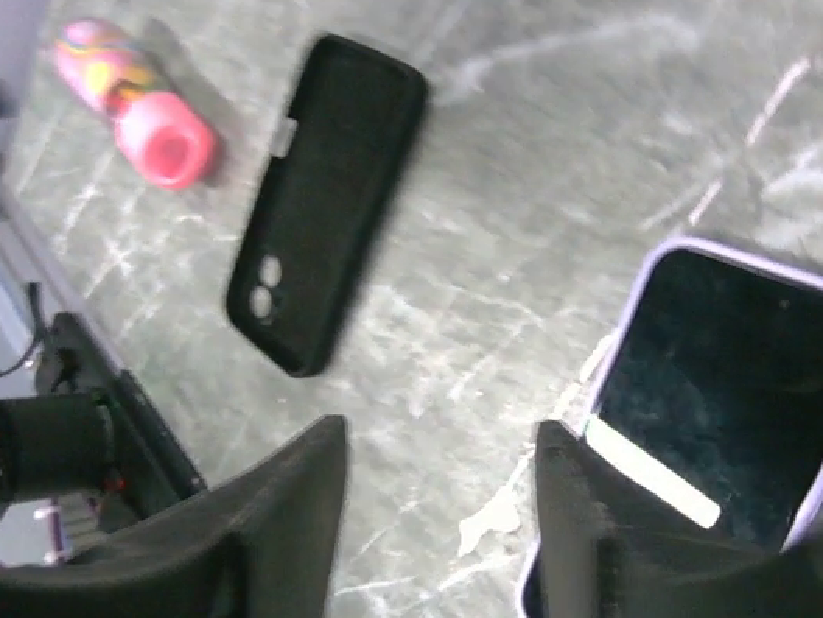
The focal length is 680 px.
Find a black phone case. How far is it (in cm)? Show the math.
Position in the image: (352, 120)
Edges: (264, 353), (378, 52)
Size in the image = √((378 - 264)² + (353 - 52)²) = 322 px
Physical size ≈ 15.4 cm
Depth = focal length × physical size / size in the image = 680 × 15.4 / 322 = 32.5 cm
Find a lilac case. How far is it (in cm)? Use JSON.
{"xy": [755, 263], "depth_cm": 19.9}
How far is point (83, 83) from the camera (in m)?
0.374
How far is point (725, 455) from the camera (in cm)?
20.5
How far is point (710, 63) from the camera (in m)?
0.218
